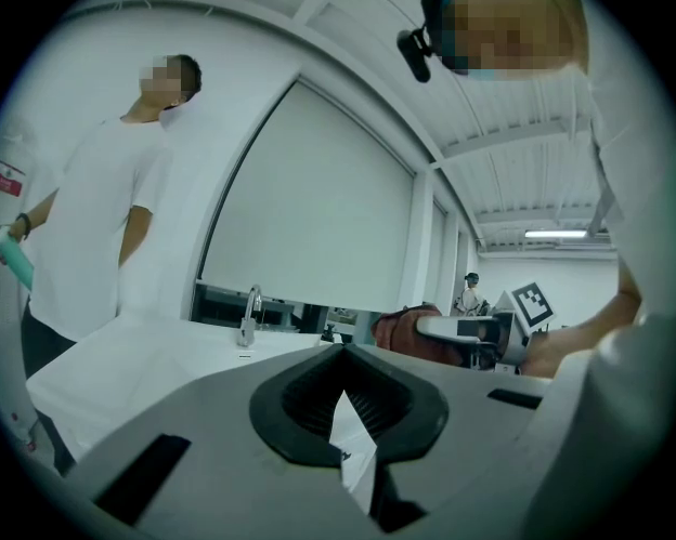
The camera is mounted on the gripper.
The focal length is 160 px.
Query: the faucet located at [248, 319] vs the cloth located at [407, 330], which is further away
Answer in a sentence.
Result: The faucet sits farther back.
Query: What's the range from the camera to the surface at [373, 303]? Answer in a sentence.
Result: I'd estimate 130.7 cm.
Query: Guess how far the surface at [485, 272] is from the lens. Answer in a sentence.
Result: I'd estimate 306.0 cm.
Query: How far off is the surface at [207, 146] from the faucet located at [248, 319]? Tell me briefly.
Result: ~71.9 cm
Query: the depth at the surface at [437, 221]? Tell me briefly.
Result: 207.5 cm or so.
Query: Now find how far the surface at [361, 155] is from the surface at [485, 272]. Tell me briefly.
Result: Around 391.0 cm, point to point.
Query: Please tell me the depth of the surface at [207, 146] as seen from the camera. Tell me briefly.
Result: Depth: 46.4 cm.
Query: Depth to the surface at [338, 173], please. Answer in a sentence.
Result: The depth is 105.2 cm.
